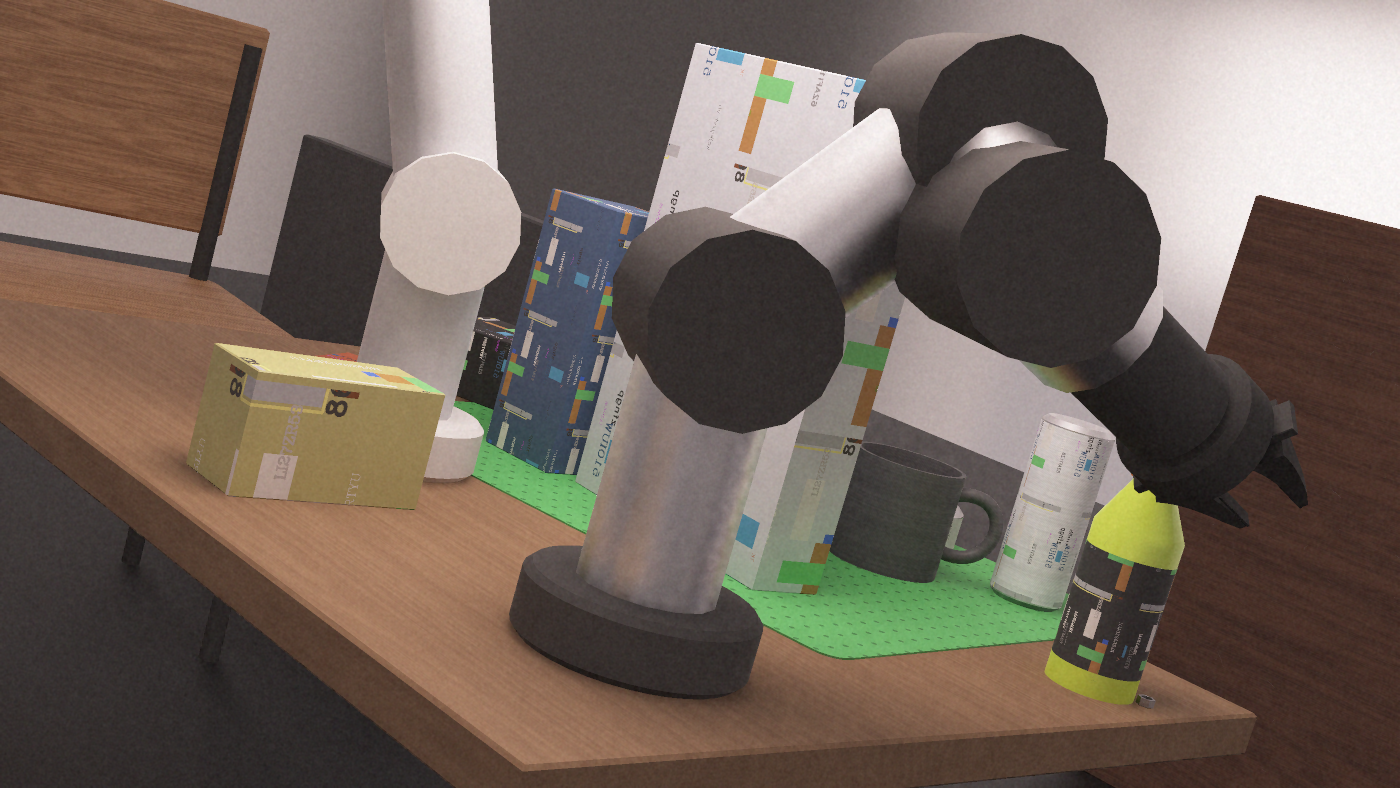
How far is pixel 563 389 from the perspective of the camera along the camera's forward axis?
4.022 feet

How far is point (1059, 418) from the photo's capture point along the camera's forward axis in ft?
4.04

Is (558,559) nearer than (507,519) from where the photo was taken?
Yes

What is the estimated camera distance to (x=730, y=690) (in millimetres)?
854

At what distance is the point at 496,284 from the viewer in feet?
9.10

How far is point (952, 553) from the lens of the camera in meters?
1.24

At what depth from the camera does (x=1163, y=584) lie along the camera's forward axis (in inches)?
41.13

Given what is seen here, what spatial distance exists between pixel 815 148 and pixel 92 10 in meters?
1.73

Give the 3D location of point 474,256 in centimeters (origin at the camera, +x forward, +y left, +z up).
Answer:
(108.9, 14.0, 8.5)

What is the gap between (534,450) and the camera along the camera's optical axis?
1242 mm

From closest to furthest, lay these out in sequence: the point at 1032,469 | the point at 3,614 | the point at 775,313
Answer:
the point at 775,313 < the point at 1032,469 < the point at 3,614

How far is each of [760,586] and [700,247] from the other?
0.33 m

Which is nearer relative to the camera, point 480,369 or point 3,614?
point 480,369

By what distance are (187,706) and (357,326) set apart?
0.94m

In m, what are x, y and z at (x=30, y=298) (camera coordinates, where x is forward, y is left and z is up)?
(2.173, 0.828, 0.118)

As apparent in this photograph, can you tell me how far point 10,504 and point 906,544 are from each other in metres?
2.07

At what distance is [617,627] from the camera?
2.694 ft

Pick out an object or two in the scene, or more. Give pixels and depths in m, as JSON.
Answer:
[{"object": "box", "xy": [313, 429], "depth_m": 0.980}, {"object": "can", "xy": [1051, 512], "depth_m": 1.224}]
